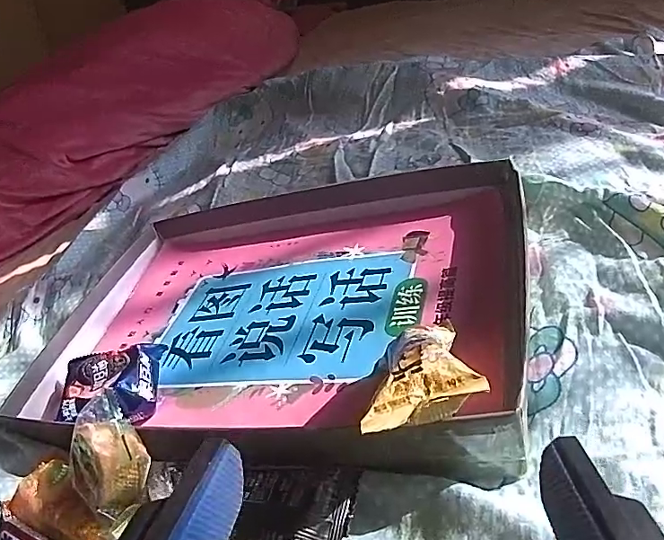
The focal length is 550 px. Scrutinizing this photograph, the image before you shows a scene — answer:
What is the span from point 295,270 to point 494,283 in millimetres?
141

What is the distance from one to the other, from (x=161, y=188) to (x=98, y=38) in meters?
0.450

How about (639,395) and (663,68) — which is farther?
(663,68)

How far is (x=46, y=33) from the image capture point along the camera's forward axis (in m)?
2.495

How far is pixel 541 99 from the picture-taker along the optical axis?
0.562m

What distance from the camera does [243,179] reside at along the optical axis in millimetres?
569

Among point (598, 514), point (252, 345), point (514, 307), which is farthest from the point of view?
point (252, 345)

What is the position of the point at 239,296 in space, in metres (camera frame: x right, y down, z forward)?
(-0.064, 0.018, 0.375)

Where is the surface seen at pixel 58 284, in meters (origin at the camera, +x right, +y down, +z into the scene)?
(-0.253, 0.010, 0.465)

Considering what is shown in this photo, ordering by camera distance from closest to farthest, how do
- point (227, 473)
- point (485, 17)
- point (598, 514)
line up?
point (598, 514)
point (227, 473)
point (485, 17)

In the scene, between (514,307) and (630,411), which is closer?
(630,411)

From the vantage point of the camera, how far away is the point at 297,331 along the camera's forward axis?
31.6 cm

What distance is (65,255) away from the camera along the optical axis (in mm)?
543

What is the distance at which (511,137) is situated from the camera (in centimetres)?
49.2

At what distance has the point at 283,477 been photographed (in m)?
0.210

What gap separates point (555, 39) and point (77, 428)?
0.875 meters

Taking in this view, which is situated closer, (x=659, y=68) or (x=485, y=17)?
(x=659, y=68)

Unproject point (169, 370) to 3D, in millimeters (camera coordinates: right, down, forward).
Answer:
(-101, 60, 326)

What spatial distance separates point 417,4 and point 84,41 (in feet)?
3.836

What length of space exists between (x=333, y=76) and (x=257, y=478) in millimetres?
592

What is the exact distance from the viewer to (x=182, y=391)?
0.305m

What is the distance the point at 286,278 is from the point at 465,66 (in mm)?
415

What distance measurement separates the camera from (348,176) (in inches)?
19.48
